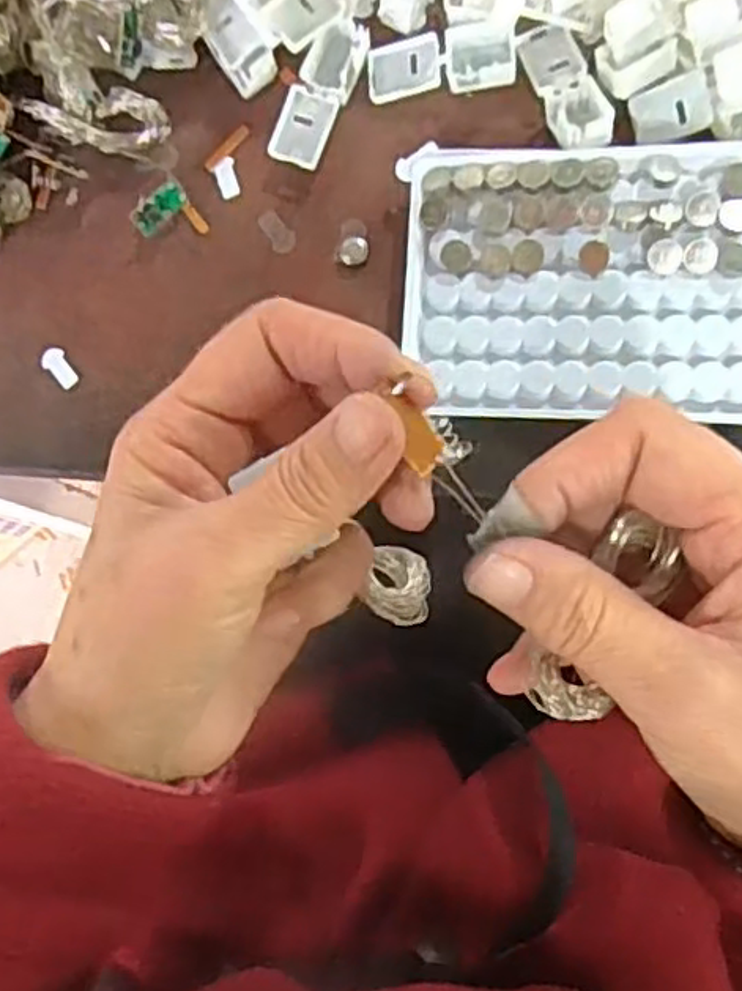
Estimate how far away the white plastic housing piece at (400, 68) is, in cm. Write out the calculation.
Edges: (367, 79), (442, 59)
Real span ≈ 2.9 cm
Span in pixels = √((442 − 367)² + (79 − 59)²) = 78 px
Focal length ≈ 910 px
Depth = focal length × real span ÷ span in pixels = 910 × 2.9 ÷ 78 = 33.8 cm
